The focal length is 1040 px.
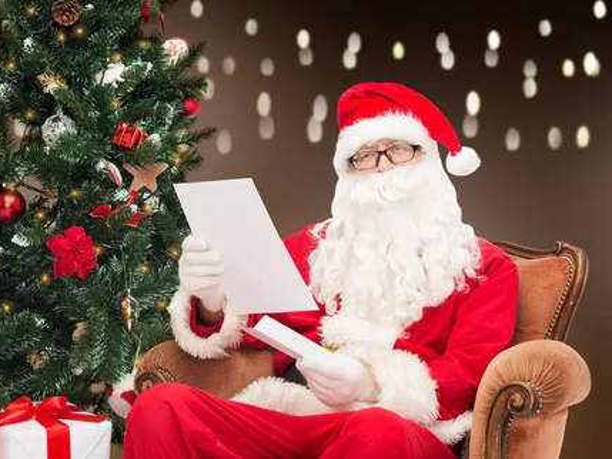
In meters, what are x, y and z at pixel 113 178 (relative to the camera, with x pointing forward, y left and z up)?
(3.16, 0.58, 0.15)

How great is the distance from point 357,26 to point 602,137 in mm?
1105

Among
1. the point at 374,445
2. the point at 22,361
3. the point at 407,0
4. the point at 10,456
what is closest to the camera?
the point at 374,445

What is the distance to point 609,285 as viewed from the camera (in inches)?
160

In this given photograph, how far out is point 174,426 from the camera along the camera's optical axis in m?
2.17

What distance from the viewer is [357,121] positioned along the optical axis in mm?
2837

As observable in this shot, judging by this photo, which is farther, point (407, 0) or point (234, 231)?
point (407, 0)

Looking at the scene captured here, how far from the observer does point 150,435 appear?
217cm

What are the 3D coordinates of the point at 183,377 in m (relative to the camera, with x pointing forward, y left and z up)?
(2.66, 0.31, -0.38)

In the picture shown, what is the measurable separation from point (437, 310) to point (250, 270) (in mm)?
553

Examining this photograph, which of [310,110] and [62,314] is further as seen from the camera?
[310,110]

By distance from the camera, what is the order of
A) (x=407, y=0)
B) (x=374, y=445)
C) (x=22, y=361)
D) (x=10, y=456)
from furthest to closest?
(x=407, y=0) > (x=22, y=361) > (x=10, y=456) > (x=374, y=445)

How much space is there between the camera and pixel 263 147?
4346 mm

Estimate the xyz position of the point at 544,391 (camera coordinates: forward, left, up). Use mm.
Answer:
(2230, -515, -350)

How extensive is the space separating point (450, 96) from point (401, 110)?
1.51 metres

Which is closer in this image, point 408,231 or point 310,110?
point 408,231

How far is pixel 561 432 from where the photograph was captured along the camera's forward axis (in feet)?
7.90

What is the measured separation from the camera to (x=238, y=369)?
2728 millimetres

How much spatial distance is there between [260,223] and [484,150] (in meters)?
2.11

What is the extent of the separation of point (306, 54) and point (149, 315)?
5.09ft

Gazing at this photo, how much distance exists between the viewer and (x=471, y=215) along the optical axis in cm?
421

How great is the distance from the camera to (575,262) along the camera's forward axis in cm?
273

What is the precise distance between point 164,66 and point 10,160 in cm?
58
